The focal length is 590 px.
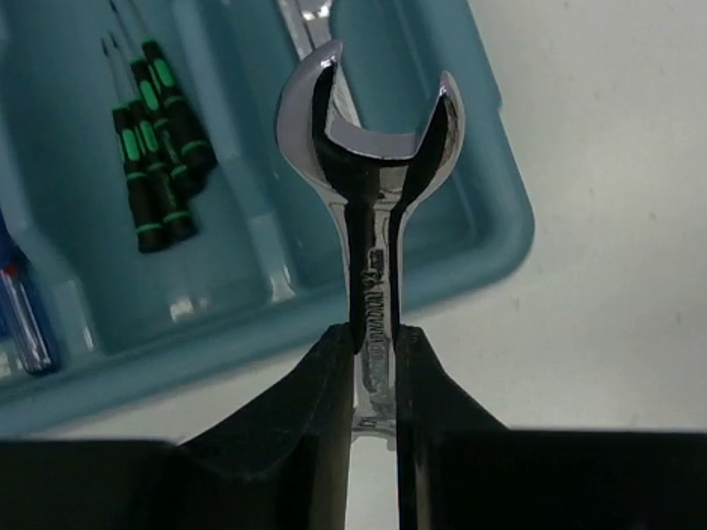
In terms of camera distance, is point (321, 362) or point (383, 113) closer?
point (321, 362)

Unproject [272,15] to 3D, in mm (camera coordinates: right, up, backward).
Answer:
(-51, 159, -380)

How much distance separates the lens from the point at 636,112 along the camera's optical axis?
1.174 ft

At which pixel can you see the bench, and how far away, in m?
(695, 204), 0.350 m

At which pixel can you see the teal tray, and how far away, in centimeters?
[507,228], 27.7 centimeters

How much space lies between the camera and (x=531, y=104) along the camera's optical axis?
0.367 metres

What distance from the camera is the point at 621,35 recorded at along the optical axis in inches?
14.25

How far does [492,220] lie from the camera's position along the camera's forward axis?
0.283 m

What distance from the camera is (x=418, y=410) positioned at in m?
0.088

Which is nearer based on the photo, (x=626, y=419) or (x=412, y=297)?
(x=412, y=297)

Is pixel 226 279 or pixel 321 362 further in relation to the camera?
pixel 226 279

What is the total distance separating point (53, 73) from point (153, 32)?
2.59 inches

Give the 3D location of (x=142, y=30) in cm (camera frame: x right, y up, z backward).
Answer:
(-13.6, 15.2, -39.2)

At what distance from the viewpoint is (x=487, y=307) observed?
14.31 inches

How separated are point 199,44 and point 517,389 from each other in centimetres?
26.9

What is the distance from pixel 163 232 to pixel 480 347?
0.684 ft

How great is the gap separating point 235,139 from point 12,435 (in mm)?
186

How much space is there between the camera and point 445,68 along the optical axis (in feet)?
0.947

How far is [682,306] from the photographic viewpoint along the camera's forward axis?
0.348 metres
